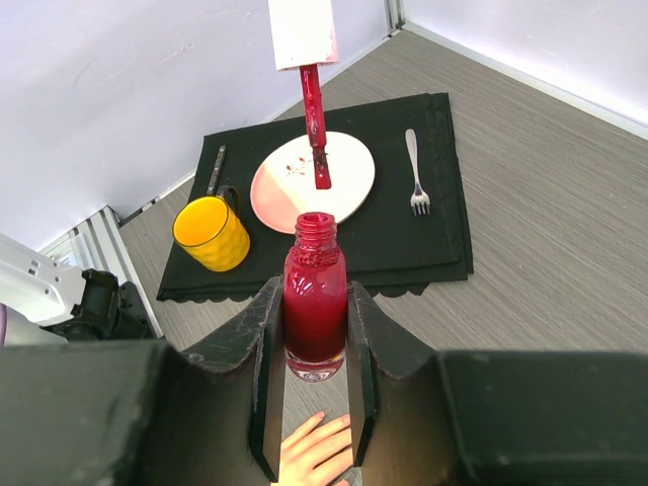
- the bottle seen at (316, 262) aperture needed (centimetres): 1.9
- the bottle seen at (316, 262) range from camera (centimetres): 11.5
